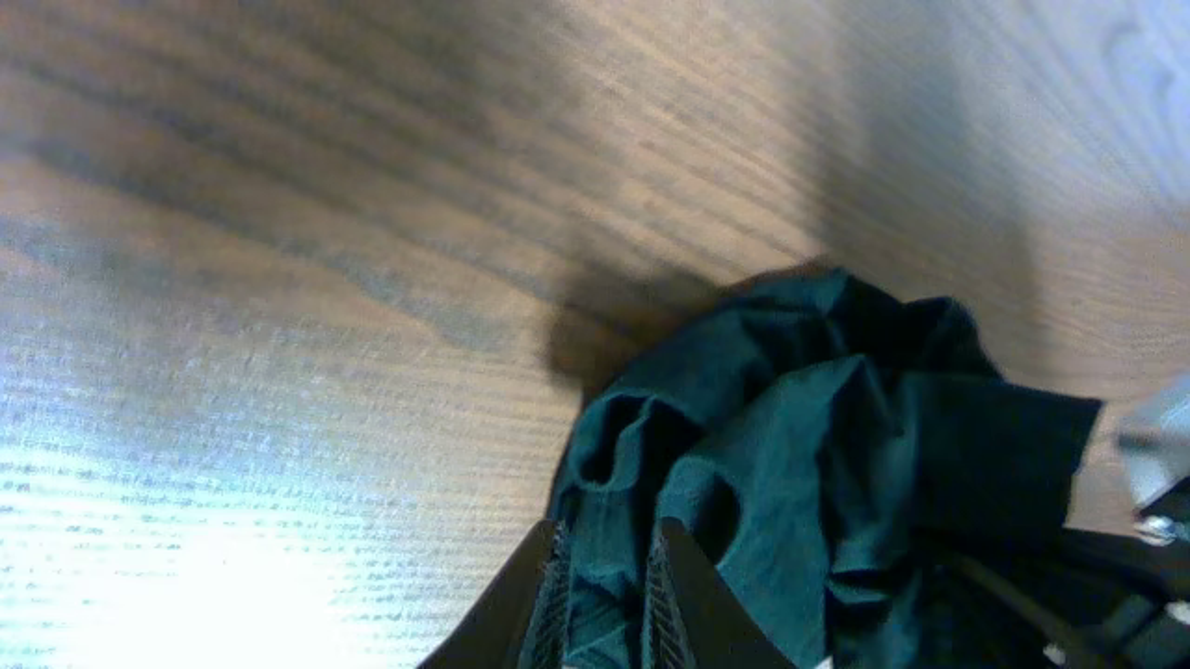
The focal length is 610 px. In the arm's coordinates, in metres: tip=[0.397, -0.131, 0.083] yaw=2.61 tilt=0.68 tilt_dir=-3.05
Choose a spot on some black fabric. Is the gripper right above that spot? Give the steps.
Black fabric: pixel (820, 428)
Where the gripper would land: (418, 429)
Offset right in the picture ≈ 0.132 m
Offset up in the picture ≈ -0.007 m
Picture right, in the arm's axes = (cos(yaw), sin(yaw)) = (cos(2.61), sin(2.61)) = (-0.862, 0.507)
Picture up, in the arm's axes = (-sin(yaw), cos(yaw)) = (-0.507, -0.862)
Move = offset right * picture right + offset up * picture up = 0.132 * (-0.862, 0.507) + (-0.007) * (-0.507, -0.862) = (-0.110, 0.073) m
New position = tip + move = (0.397, -0.131) + (-0.110, 0.073) = (0.287, -0.058) m
Distance to move = sqrt((-0.110)^2 + 0.073^2) = 0.132 m
Lined up (within 0.02 m)? 0.132 >= 0.02, so no
